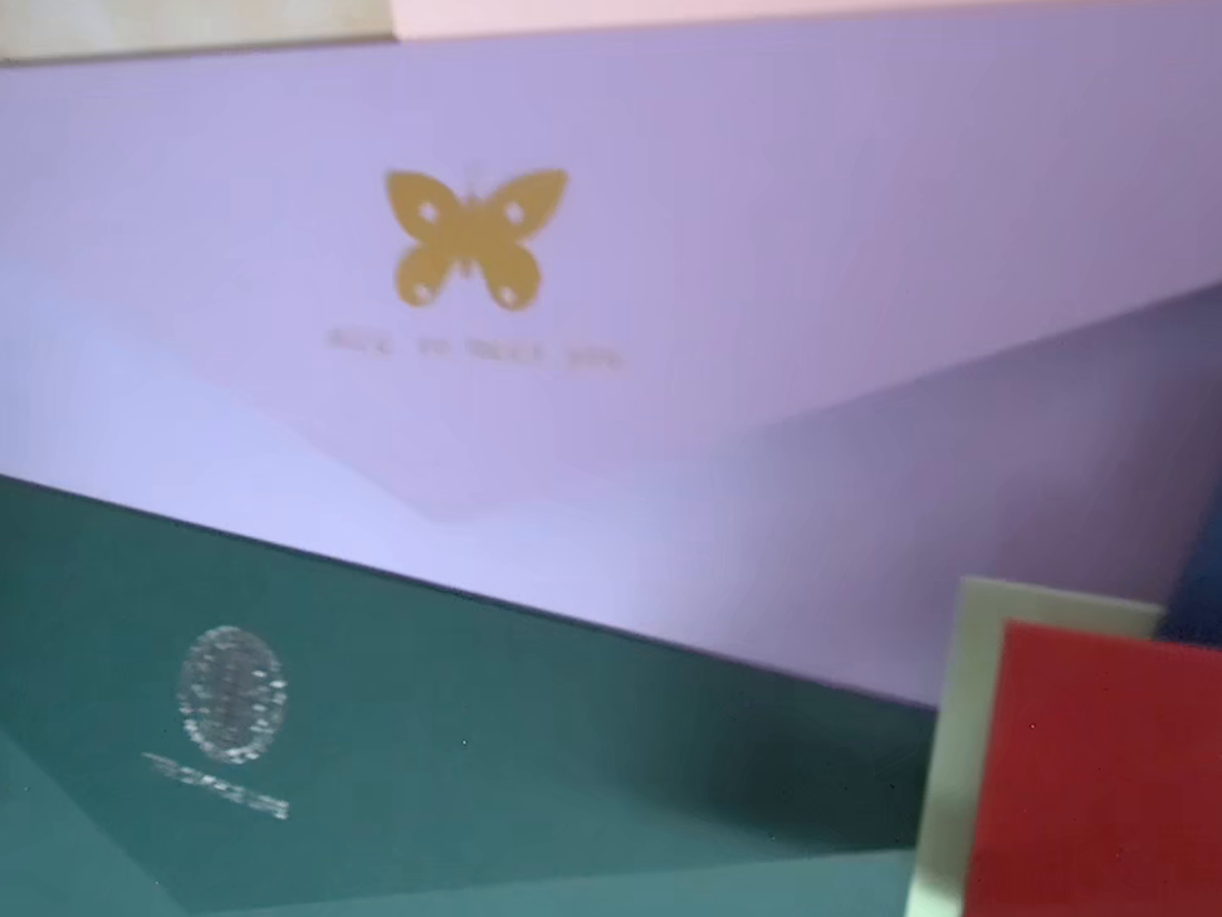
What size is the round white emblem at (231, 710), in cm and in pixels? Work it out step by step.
Actual span ~ 2.6 cm
Edges: (231, 625), (231, 764)
Apparent span = 764 - 625 = 139 px
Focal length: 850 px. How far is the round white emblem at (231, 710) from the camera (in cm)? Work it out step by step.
Depth = focal length * actual span / apparent span = 850 * 2.6 / 139 = 15.9 cm
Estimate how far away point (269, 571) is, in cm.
14.2
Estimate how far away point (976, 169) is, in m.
0.095
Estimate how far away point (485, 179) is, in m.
0.114
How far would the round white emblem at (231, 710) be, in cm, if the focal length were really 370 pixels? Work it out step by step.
Depth = focal length * actual span / apparent span = 370 * 2.6 / 139 = 6.9 cm
